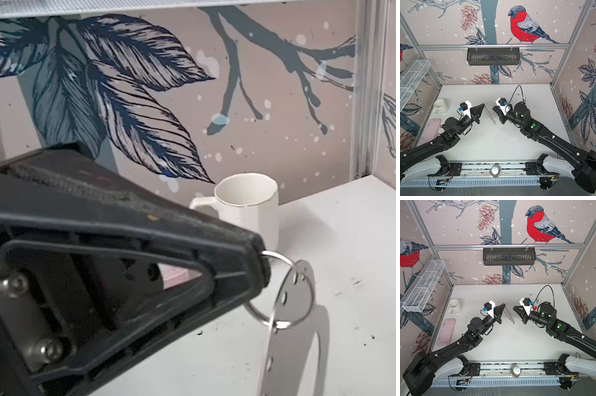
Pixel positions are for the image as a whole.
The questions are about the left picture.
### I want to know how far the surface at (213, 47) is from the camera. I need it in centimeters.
70.6 cm, roughly.

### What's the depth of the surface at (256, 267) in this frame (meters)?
The depth is 0.116 m.

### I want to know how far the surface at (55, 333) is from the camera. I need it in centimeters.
Close to 14.7 cm.

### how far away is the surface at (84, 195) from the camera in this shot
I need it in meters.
About 0.136 m from the camera.

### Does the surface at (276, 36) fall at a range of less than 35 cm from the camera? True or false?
False.

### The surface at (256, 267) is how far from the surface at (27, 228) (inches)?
roughly 2.3 in

